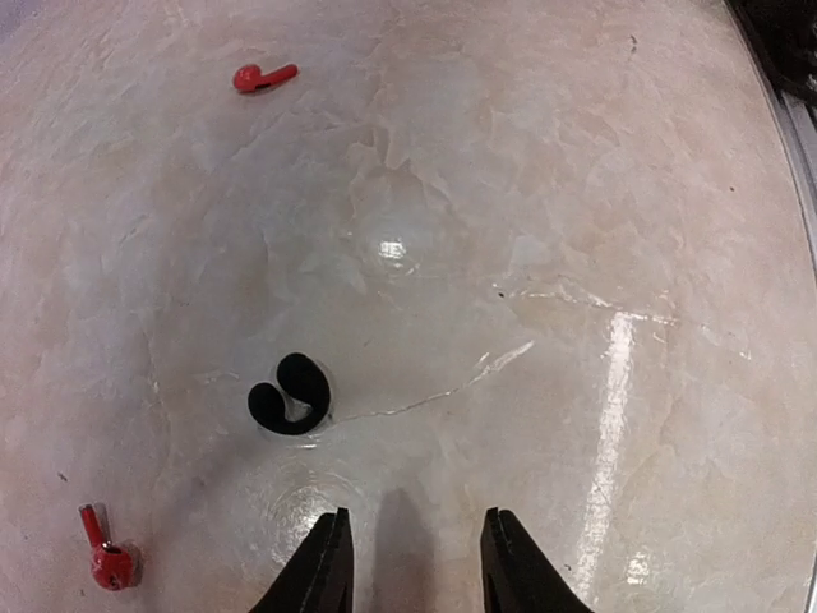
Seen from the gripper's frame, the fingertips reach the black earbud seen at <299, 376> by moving 38 millimeters to the left, 3 millimeters up and 59 millimeters forward.
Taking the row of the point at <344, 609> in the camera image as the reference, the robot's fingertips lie above it.
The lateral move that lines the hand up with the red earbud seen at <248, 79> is 80 millimeters to the left.
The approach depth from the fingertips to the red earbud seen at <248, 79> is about 160 millimeters.
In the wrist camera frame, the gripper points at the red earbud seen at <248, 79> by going up.
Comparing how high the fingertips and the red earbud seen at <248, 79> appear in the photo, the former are lower.
